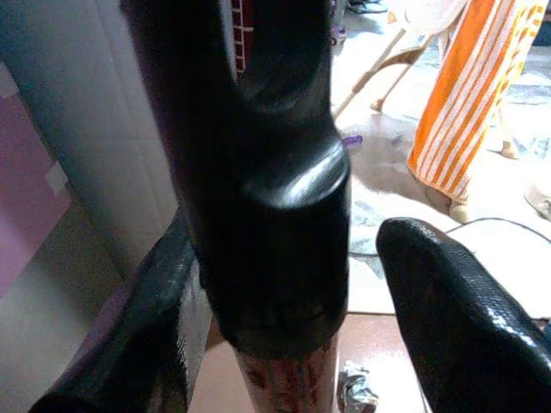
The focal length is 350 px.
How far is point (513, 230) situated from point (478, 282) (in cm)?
129.4

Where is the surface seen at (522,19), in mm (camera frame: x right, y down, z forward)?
(667, -511, 952)

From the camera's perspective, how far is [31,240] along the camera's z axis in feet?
1.530

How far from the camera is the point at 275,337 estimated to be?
0.065 metres

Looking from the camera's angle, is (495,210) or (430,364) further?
(495,210)

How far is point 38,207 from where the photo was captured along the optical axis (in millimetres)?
480

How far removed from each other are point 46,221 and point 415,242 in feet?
1.806

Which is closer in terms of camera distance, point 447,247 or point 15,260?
point 447,247

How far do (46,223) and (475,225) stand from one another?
3.872 ft

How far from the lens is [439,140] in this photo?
1.124m

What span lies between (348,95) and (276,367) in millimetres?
1346

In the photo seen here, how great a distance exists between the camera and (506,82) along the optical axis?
107.9cm

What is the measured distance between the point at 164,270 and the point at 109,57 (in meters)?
0.574

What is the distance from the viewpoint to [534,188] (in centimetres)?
121.4

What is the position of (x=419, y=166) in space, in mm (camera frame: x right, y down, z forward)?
(490, -138, 1206)

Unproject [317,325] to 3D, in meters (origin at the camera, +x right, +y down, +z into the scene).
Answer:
(0.007, 0.023, 0.066)

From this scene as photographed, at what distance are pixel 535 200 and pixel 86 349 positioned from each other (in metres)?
1.476

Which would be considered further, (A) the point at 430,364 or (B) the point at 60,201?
(B) the point at 60,201

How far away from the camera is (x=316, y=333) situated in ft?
0.221

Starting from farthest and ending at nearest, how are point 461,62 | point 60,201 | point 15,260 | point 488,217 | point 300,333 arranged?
point 488,217 > point 461,62 > point 60,201 > point 15,260 > point 300,333

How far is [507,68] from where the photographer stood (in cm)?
102.4

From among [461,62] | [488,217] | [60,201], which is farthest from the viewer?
[488,217]

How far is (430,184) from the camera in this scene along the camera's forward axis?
1201 mm
